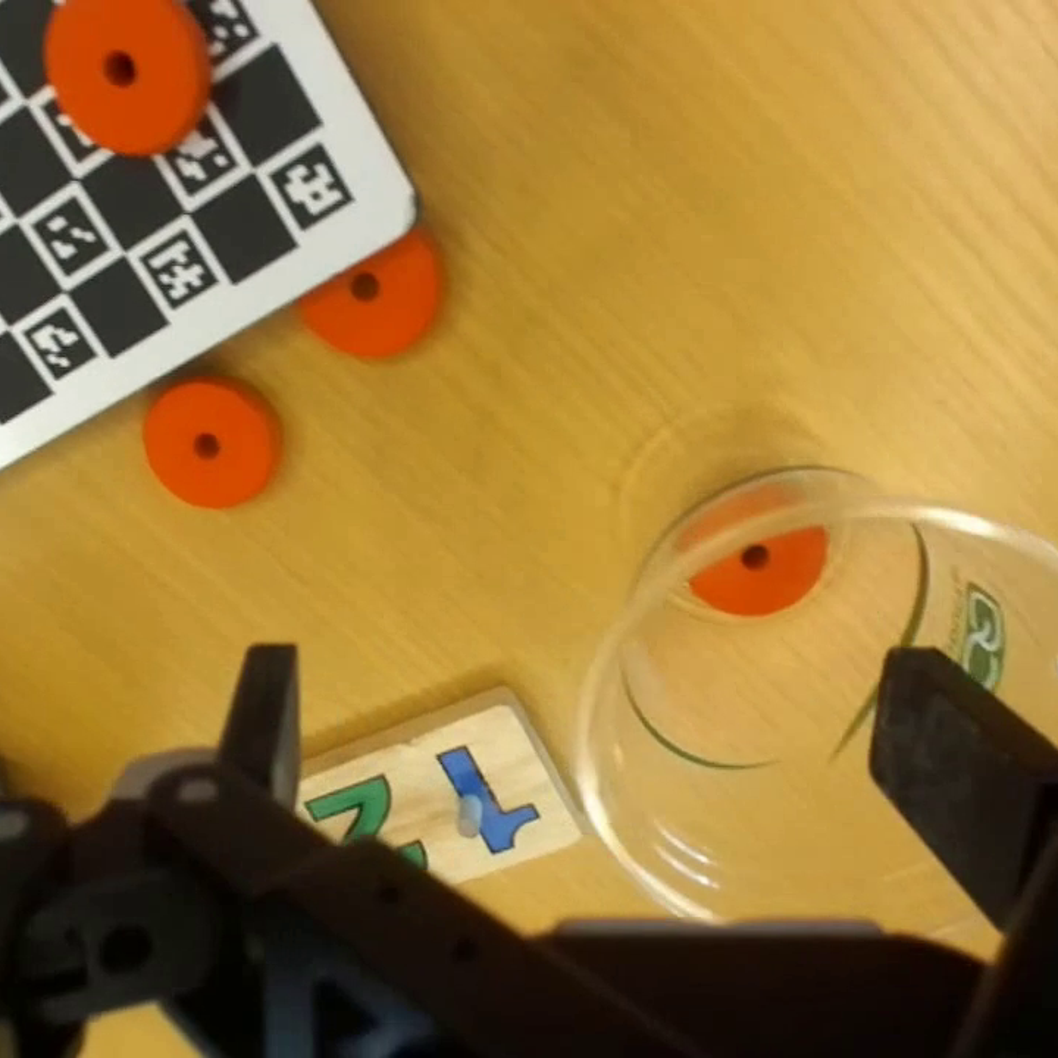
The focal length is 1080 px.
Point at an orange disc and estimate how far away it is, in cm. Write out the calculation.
Position in the image: (125, 46)
Endpoints: (47, 77), (210, 77)
Apparent size = 210 - 47 = 163 px
Actual size ≈ 3.8 cm
Depth = focal length * actual size / apparent size = 1080 * 3.8 / 163 = 25.2 cm
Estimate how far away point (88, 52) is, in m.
0.238
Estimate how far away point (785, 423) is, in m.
0.280
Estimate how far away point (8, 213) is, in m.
0.268
